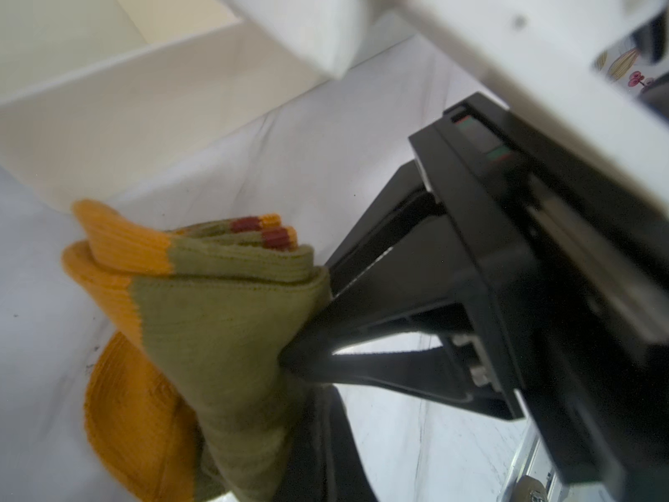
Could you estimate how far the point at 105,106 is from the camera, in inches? 2.8 inches
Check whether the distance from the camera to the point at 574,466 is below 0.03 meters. no
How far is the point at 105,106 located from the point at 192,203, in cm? 6.1 centimeters
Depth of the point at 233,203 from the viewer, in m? 0.140 meters
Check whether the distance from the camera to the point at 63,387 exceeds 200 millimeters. no
